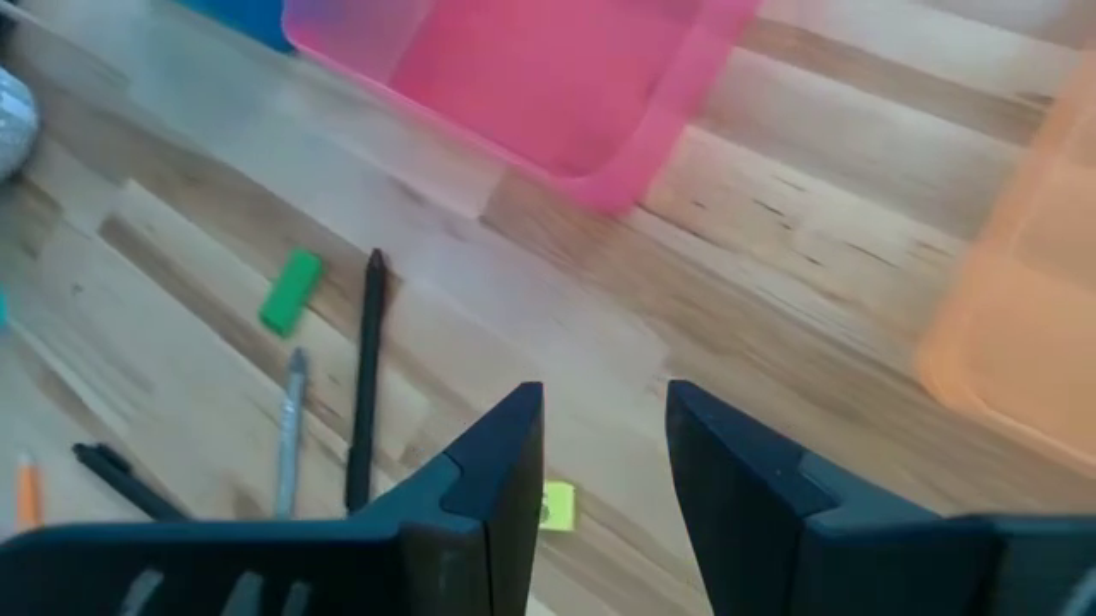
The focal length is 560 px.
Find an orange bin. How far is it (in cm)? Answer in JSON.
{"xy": [1006, 361], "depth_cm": 21.1}
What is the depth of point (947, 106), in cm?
23.2
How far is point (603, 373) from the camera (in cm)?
25.5
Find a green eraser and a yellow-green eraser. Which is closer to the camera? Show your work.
Green eraser: at (291, 291), depth ≈ 30.8 cm
Yellow-green eraser: at (557, 503), depth ≈ 24.7 cm
Depths: 24.7 < 30.8
Closer: yellow-green eraser
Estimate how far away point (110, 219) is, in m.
0.37
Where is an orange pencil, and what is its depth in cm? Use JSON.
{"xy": [28, 497], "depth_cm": 34.5}
